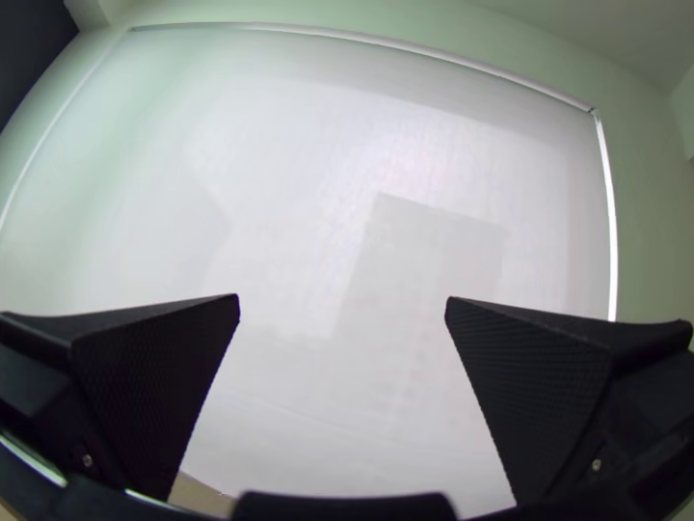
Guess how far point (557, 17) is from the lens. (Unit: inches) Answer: 31.5 inches.
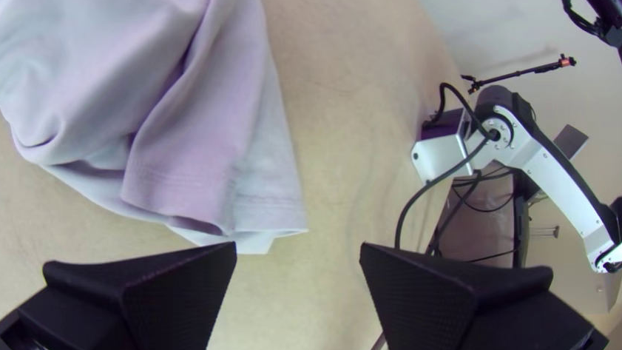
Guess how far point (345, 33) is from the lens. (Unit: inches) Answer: 9.1 inches.
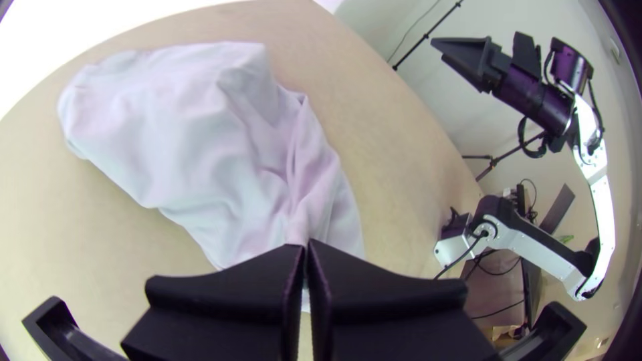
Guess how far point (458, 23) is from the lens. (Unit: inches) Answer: 41.0 inches.
